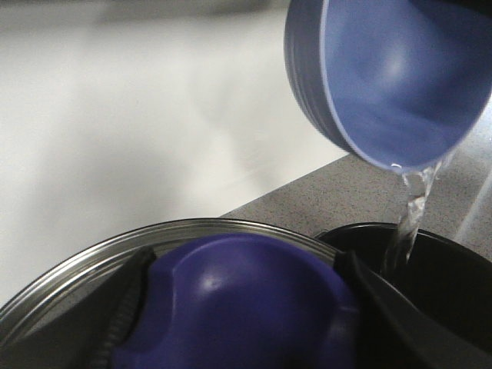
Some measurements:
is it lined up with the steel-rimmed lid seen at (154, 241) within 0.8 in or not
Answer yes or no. No.
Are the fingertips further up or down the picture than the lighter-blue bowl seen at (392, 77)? Down.
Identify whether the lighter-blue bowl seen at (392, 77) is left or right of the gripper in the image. right
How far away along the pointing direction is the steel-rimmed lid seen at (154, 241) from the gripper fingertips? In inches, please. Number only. 2.0
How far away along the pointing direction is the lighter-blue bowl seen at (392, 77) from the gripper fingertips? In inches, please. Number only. 6.3
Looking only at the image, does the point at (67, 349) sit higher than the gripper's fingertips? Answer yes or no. No.
